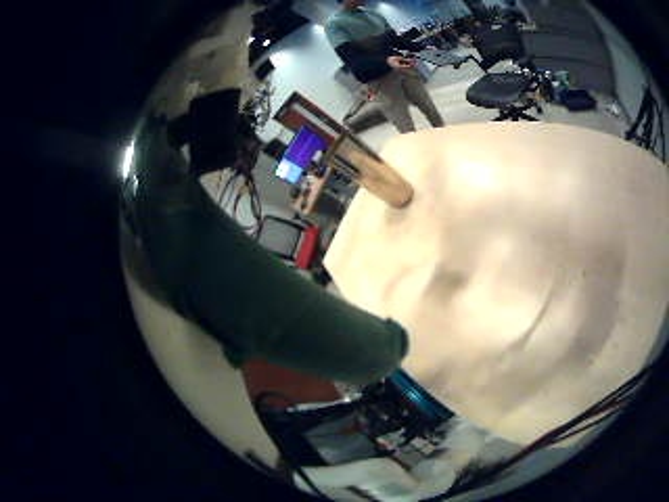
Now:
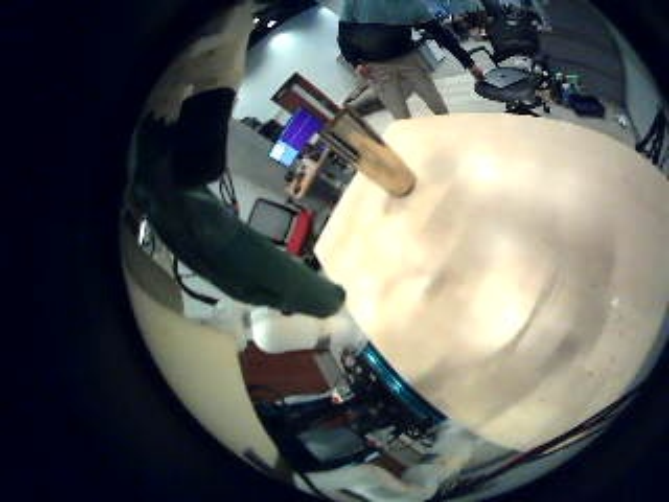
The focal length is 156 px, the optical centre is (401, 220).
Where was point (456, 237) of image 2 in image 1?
[457, 243]
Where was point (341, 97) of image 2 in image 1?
[341, 113]
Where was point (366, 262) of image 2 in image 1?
[373, 273]
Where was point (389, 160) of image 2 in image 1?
[388, 175]
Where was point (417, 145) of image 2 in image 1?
[415, 158]
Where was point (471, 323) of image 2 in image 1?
[476, 324]
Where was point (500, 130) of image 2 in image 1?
[493, 137]
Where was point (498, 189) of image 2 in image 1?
[494, 194]
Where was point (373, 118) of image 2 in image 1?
[374, 131]
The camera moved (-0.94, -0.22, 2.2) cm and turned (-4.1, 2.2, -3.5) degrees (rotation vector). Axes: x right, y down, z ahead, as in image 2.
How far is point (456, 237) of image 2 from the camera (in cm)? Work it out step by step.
Match in image 1: (457, 243)
Lens distortion: small
Without the rotation = (457, 243) rotated by (4.1, -2.2, 3.5) degrees = (449, 235)
Parallax in x = 449 − 456 = -7 px, too small to triangulate
Depth by eye ≈ 34.1 cm
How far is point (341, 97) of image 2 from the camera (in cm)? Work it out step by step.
Match in image 1: (341, 113)
Lens distortion: too large to triangulate
Depth by eye ≈ 301.3 cm
